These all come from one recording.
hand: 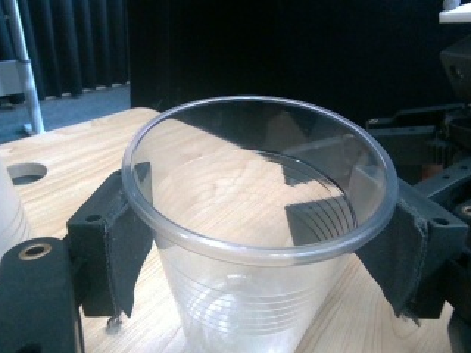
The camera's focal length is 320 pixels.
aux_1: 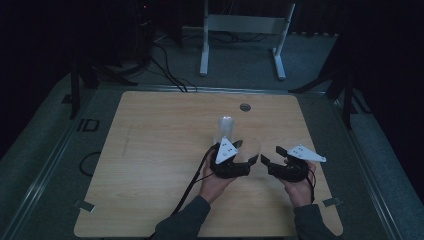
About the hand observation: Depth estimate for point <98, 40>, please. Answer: Approximately 217.5 cm.
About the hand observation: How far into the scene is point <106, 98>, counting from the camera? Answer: Around 218.9 cm.
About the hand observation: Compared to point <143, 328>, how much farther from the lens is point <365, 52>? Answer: Depth difference is 77.7 cm.
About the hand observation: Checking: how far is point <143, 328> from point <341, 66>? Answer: Looks like 103.8 cm.
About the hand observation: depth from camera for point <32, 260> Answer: It's about 6.3 cm away.
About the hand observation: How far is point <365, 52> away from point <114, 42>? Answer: It's about 189.5 cm.
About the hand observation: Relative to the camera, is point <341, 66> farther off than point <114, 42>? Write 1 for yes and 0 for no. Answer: 0
